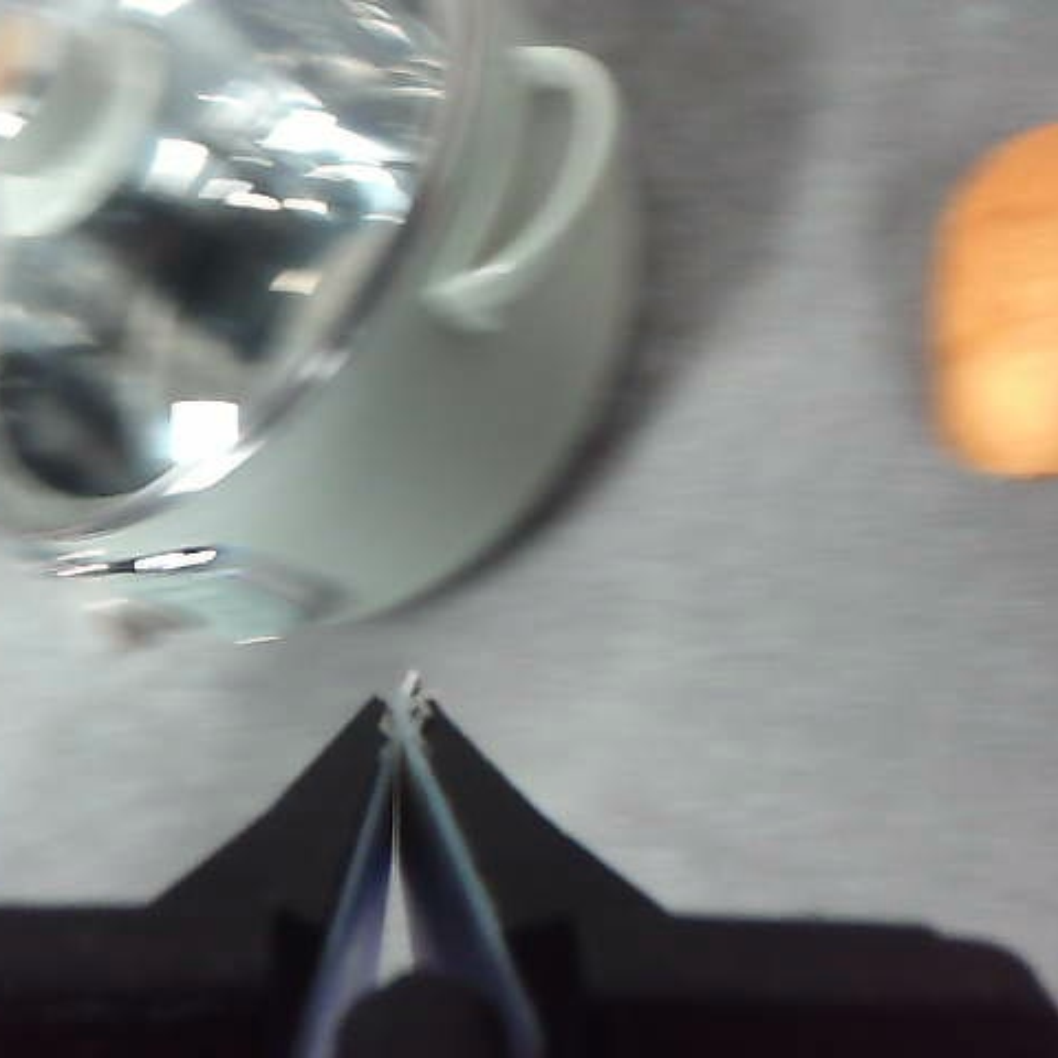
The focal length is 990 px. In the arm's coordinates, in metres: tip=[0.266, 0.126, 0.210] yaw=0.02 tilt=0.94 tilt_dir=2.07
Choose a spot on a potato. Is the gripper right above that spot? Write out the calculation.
Potato: pixel (1017, 298)
Spot straight below the gripper: (776, 866)
Error right in the picture ≈ 0.091 m
Error up in the picture ≈ 0.122 m
Picture right, in the arm's axes = (cos(yaw), sin(yaw)) = (cos(0.02), sin(0.02)) = (1.000, 0.020)
Picture up, in the arm's axes = (-sin(yaw), cos(yaw)) = (-0.020, 1.000)
Move = error right × picture right + error up × picture up = 0.091 × (1.000, 0.020) + 0.122 × (-0.020, 1.000) = (0.089, 0.124) m
New position = tip + move = (0.266, 0.126) + (0.089, 0.124) = (0.355, 0.250) m
Length of the move = √(0.089² + 0.124²) = 0.153 m
Lined up (within 0.02 m)? 0.153 ≥ 0.02, so no
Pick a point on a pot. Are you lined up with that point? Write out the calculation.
Pot: pixel (437, 419)
Spot straight below the gripper: (776, 866)
Error right in the picture ≈ -0.055 m
Error up in the picture ≈ 0.116 m
Picture right, in the arm's axes = (cos(yaw), sin(yaw)) = (cos(0.02), sin(0.02)) = (1.000, 0.020)
Picture up, in the arm's axes = (-sin(yaw), cos(yaw)) = (-0.020, 1.000)
Move = error right × picture right + error up × picture up = -0.055 × (1.000, 0.020) + 0.116 × (-0.020, 1.000) = (-0.057, 0.115) m
New position = tip + move = (0.266, 0.126) + (-0.057, 0.115) = (0.209, 0.241) m
Length of the move = √((-0.057)² + 0.115²) = 0.128 m
Lined up (within 0.02 m)? 0.128 ≥ 0.02, so no
